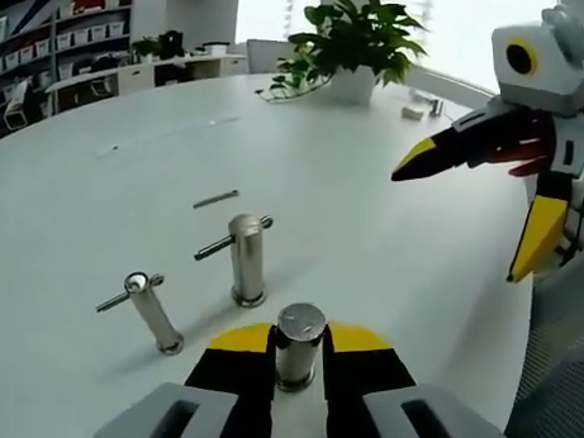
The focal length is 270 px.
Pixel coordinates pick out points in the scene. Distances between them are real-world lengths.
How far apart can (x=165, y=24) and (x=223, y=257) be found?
564.8 cm

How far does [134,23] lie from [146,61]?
7.266ft

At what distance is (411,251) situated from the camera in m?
0.241

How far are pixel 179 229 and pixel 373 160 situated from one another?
312 millimetres

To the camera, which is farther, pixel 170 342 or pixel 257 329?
pixel 170 342

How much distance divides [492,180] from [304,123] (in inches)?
16.12

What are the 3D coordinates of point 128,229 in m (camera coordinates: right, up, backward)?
(-0.159, -0.012, -0.226)

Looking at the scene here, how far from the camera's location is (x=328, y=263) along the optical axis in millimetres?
221

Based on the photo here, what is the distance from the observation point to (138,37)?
3483 millimetres

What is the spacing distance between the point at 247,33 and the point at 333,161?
4061 millimetres

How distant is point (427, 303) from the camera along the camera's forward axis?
0.190 meters

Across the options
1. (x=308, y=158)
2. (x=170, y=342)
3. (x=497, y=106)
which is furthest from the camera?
(x=308, y=158)

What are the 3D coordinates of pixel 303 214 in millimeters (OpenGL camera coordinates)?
(12, 5, -273)

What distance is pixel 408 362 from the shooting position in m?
0.148

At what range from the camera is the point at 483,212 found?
31.5 centimetres

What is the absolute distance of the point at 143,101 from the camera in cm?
65.3

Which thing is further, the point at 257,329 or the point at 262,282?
the point at 262,282

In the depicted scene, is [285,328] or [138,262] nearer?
[285,328]

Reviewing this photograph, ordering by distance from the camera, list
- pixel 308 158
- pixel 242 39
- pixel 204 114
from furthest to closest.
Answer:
pixel 242 39 → pixel 204 114 → pixel 308 158

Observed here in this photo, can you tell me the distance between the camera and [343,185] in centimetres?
33.1

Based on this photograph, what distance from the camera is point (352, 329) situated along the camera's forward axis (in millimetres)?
100

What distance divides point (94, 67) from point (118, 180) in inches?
140.78

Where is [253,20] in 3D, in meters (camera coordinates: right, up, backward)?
(-0.571, 2.902, -3.120)
